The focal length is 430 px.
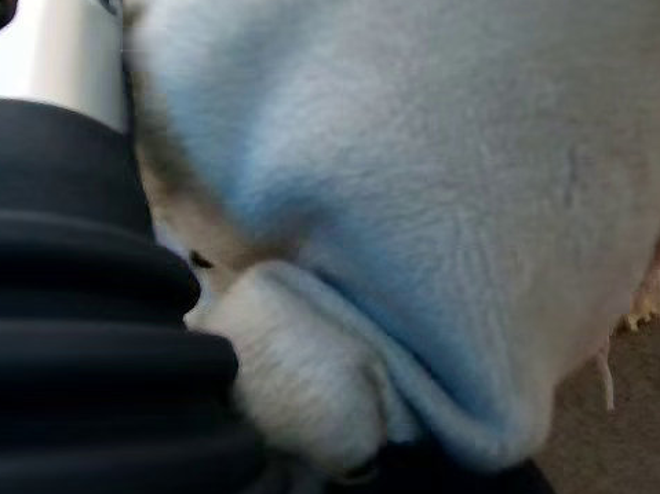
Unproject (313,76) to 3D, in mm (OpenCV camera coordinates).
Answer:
(-3, -30, 72)

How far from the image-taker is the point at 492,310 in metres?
0.07

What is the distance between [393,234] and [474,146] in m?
0.02

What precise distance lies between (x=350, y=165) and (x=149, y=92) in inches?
1.63

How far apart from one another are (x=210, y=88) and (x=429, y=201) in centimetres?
4.4

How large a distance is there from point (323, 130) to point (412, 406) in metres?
0.05

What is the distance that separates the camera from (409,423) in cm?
7.4

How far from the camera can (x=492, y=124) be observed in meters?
0.07

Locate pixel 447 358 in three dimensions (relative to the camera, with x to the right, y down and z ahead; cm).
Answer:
(1.9, 1.8, 7.3)

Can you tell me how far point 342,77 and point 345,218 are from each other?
0.02m

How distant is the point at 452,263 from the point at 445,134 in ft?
0.07

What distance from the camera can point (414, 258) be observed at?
0.232ft

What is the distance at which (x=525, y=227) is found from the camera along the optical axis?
75 mm

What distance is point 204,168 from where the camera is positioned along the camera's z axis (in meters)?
0.08

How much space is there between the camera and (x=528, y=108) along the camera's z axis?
2.90 inches

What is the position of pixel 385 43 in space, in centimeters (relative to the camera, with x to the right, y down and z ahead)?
(0.9, -3.5, 7.1)

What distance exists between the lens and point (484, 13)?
71 mm

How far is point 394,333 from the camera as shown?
0.08 metres
